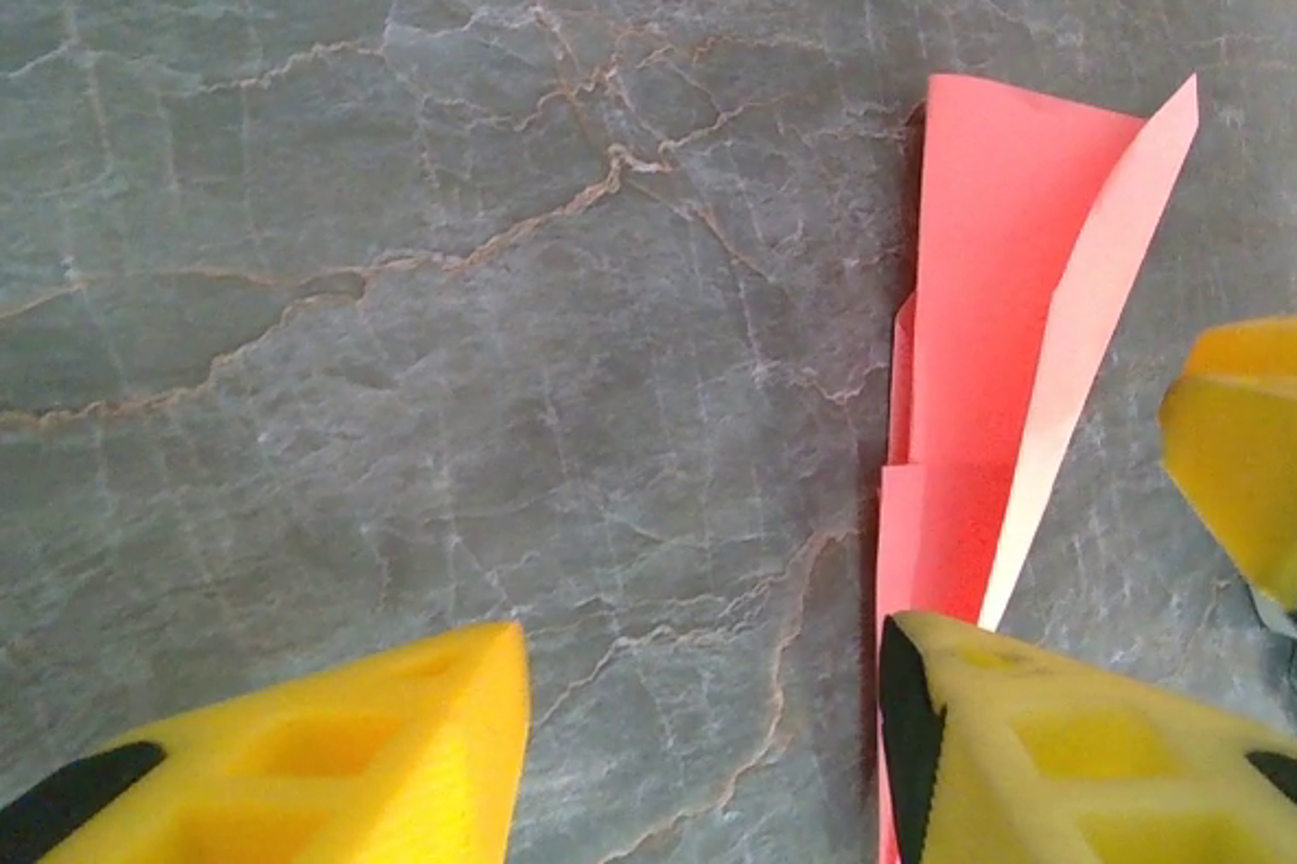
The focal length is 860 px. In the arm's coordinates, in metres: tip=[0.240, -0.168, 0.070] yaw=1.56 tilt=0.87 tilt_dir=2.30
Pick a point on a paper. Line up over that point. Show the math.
Paper: pixel (996, 296)
Where the gripper would land: (459, 583)
Offset right in the picture ≈ 0.143 m
Offset up in the picture ≈ 0.059 m
Picture right, in the arm's axes = (cos(yaw), sin(yaw)) = (cos(1.56), sin(1.56)) = (0.011, 1.000)
Picture up, in the arm's axes = (-sin(yaw), cos(yaw)) = (-1.000, 0.011)
Move = offset right × picture right + offset up × picture up = 0.143 × (0.011, 1.000) + 0.059 × (-1.000, 0.011) = (-0.057, 0.144) m
New position = tip + move = (0.240, -0.168) + (-0.057, 0.144) = (0.183, -0.024) m
Length of the move = √((-0.057)² + 0.144²) = 0.155 m
Lined up already (within 0.02 m)? 0.155 ≥ 0.02, so no
